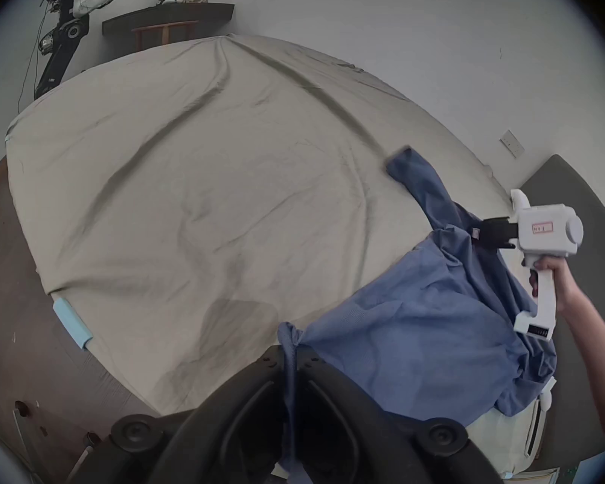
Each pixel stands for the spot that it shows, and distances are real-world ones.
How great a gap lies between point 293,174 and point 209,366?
21.8 cm

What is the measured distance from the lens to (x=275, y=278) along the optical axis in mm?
179

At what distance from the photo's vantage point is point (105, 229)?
140mm

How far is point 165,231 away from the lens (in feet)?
0.539

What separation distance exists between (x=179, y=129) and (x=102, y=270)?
20.8 centimetres

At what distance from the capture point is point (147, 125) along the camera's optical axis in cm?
21.9

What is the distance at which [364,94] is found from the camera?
622 mm

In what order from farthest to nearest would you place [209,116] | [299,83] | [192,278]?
[299,83] > [209,116] > [192,278]

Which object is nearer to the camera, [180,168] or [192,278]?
[192,278]

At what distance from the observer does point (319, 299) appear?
18.2 cm

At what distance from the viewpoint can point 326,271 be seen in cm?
19.9

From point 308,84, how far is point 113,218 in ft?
1.753

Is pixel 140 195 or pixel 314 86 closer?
pixel 140 195

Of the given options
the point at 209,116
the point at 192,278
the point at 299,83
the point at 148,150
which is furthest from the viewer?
the point at 299,83

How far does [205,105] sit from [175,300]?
0.308 meters

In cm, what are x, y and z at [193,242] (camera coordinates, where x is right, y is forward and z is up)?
(-9.4, 17.0, 0.0)

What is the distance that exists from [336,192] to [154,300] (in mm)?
224

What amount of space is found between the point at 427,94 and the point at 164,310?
1.470 meters

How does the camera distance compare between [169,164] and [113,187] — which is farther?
[169,164]

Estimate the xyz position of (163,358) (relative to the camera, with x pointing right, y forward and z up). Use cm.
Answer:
(-9.9, 11.5, -8.2)

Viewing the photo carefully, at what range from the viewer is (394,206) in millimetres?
285

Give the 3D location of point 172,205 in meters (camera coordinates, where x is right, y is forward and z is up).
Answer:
(-0.124, 0.178, 0.037)

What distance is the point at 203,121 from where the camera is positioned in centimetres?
25.6
